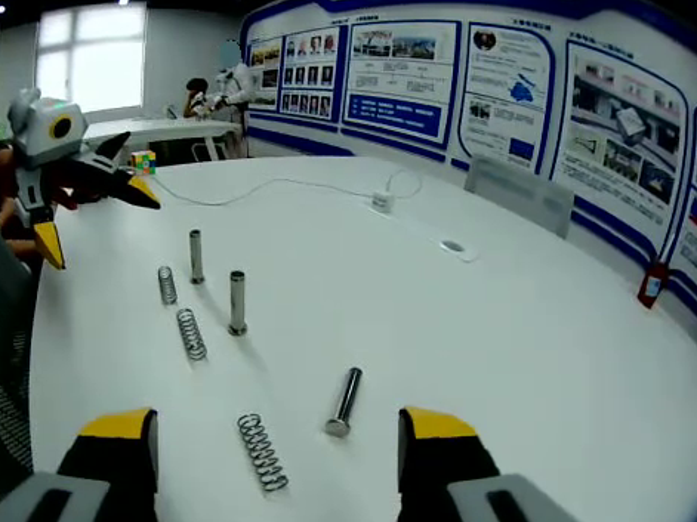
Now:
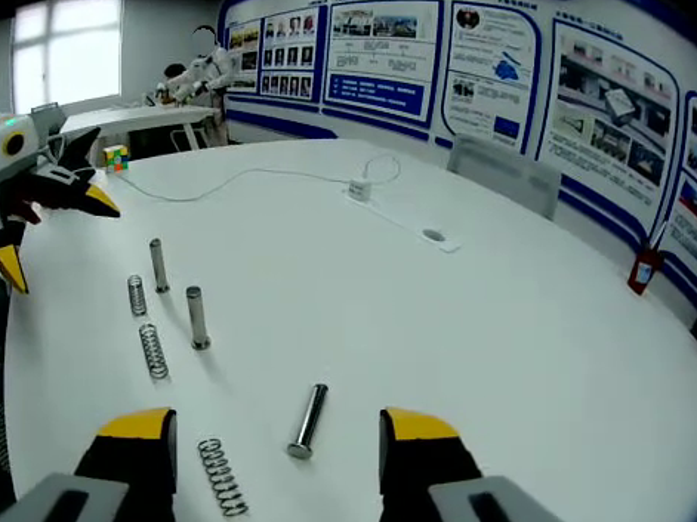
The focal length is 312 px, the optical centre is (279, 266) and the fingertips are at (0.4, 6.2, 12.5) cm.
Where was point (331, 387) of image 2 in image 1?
[364, 372]
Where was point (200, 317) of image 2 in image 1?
[240, 303]
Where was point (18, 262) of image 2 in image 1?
[57, 239]
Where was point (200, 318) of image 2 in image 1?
[240, 304]
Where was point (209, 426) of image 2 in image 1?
[248, 403]
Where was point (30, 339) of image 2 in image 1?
[60, 320]
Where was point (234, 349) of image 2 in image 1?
[268, 338]
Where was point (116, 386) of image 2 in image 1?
[150, 367]
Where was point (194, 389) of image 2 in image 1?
[232, 370]
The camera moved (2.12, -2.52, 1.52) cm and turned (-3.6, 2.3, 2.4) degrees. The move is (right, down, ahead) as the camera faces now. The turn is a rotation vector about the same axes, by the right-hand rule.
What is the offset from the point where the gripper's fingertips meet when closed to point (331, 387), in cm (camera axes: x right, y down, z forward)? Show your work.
Match in image 1: (364, 372)
Lens distortion: small
With the camera's turn undone = (364, 372) rotated by (3.6, -2.3, -2.4) degrees = (353, 346)
Parallax in y = 346 - 387 = -41 px
Pixels from centre = 346 - 266 = 80 px
Depth = (focal length × move down - pixels from centre × move ahead) / parallax = (312 × (-2.52) - 80 × 1.52) / (-41) = (-786.24 - 121.6) / (-41) = -907.84 / (-41) = 22.1 cm
Right of the camera ≈ 4.0 cm
Down from the camera ≈ 9.2 cm
Offset = (right, down, depth) - fingertips = (4.0, 9.2, 22.1) - (0.4, 6.2, 12.5) = (3.6, 3.0, 9.6) cm
Would closing now pinch that exact spot? no
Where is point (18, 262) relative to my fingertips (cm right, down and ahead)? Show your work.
Match in image 1: (57, 239)
Lens distortion: too large to triangulate
Depth by eye ≈ 19.9 cm
Right of the camera ≈ -22.5 cm
Down from the camera ≈ -0.3 cm
Offset = (right, down, depth) - fingertips = (-22.5, -0.3, 19.9) - (0.4, 6.2, 12.5) = (-22.9, -6.5, 7.4) cm
Would closing now pinch that exact spot? no
